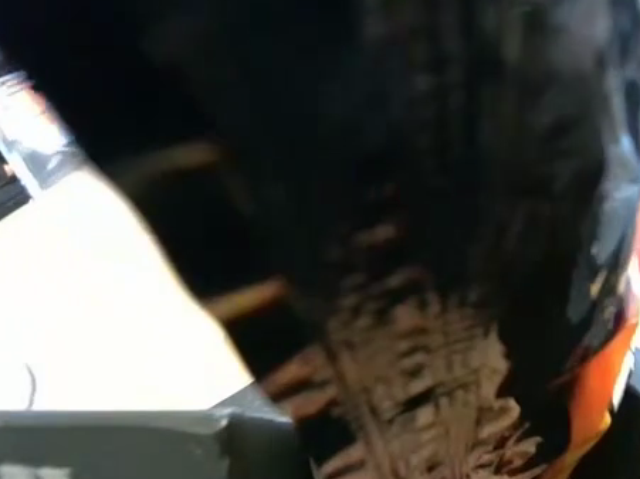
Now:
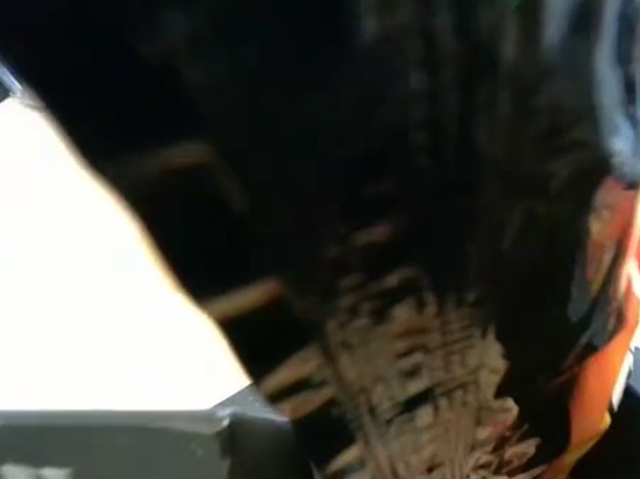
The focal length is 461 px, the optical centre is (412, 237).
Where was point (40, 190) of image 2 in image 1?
[47, 300]
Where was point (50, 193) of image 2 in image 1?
[57, 304]
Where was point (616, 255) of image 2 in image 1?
on the gripper
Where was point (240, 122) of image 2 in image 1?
on the gripper
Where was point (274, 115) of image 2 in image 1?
on the gripper
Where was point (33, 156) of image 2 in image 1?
[44, 264]
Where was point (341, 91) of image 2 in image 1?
moved
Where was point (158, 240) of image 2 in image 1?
on the gripper
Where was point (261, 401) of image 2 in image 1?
on the gripper
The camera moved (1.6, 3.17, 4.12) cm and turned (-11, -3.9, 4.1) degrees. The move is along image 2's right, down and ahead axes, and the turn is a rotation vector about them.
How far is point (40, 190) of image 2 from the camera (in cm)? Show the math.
Match in image 1: (47, 300)
Lens distortion: small
Without the rotation = (47, 300) rotated by (11, 3.9, -4.1) degrees = (101, 234)
Shift in x = 101 - 40 = 61 px
Pixels from centre = 101 - 412 = -311 px
Depth = (focal length · move right - pixels from centre · move ahead) / shift = (461 · 1.6 - (-311) · 4.12) / 61 = (737.6 - (-1281.32)) / 61 = 2018.92 / 61 = 33.1 cm
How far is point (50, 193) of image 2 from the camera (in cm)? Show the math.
Match in image 1: (57, 304)
Lens distortion: small
Without the rotation = (57, 304) rotated by (11, 3.9, -4.1) degrees = (111, 237)
Shift in x = 111 - 50 = 61 px
Pixels from centre = 111 - 412 = -301 px
Depth = (focal length · move right - pixels from centre · move ahead) / shift = (461 · 1.6 - (-301) · 4.12) / 61 = (737.6 - (-1240.12)) / 61 = 1977.72 / 61 = 32.4 cm
